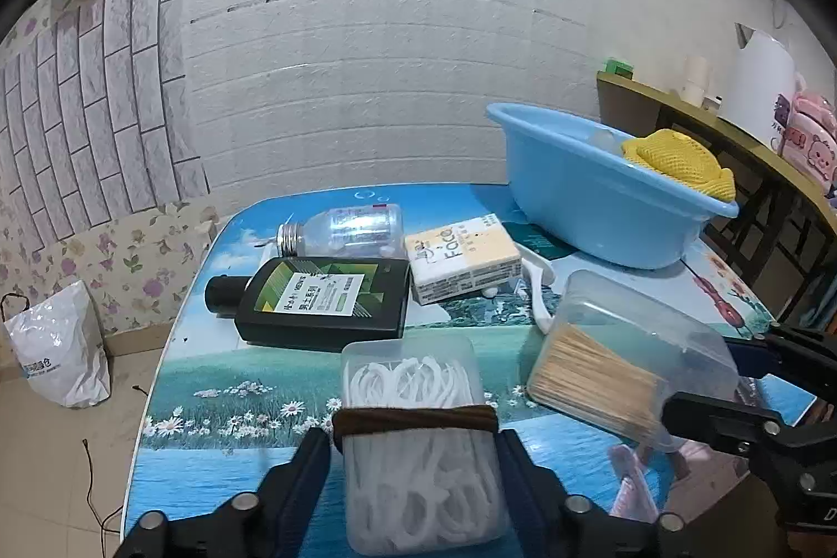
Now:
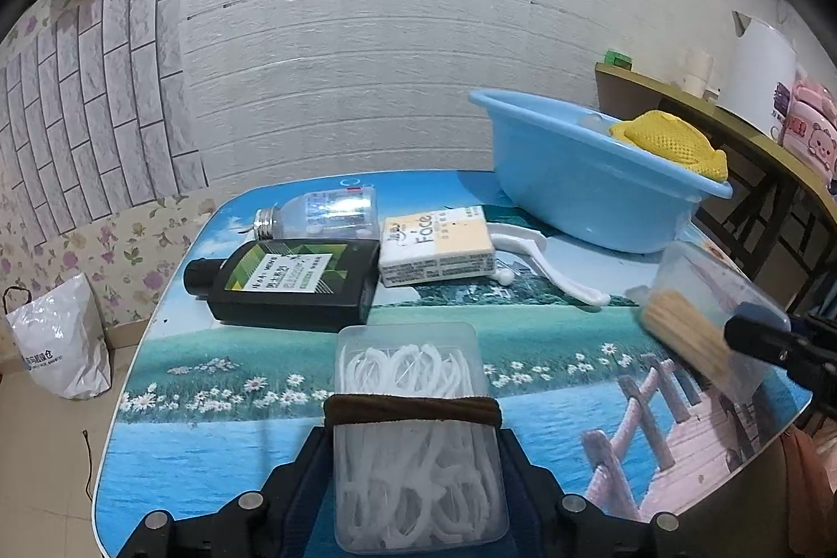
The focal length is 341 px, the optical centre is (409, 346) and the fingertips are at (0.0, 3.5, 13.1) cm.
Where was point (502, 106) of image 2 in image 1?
[517, 123]
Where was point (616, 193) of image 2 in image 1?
[629, 213]
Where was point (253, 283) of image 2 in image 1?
[284, 305]
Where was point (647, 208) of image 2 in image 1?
[656, 226]
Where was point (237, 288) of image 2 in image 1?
[268, 309]
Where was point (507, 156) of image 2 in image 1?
[520, 171]
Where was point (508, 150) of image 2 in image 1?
[522, 166]
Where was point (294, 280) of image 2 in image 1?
[329, 302]
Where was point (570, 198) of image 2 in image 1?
[583, 215]
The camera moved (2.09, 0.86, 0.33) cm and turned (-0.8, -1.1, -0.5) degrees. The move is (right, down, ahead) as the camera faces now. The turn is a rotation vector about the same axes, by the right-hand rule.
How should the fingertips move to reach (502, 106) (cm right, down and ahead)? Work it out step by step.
Same point in image 1: (517, 123)
Lens distortion: too large to triangulate
Estimated depth ~ 18.1 cm
Right of the camera ~ 6.2 cm
Down from the camera ~ -16.2 cm
Offset = (right, down, depth) - fingertips = (6.2, -16.2, 18.1) - (0.0, 3.5, 13.1) = (6.2, -19.7, 5.0) cm
Between the fingers? no
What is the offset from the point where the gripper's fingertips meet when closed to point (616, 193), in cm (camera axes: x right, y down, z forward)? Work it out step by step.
Same point in image 1: (629, 213)
Lens distortion: too large to triangulate
Estimated depth ~ 18.3 cm
Right of the camera ~ 14.0 cm
Down from the camera ~ -10.4 cm
Offset = (right, down, depth) - fingertips = (14.0, -10.4, 18.3) - (0.0, 3.5, 13.1) = (14.0, -13.9, 5.2) cm
Between the fingers? no
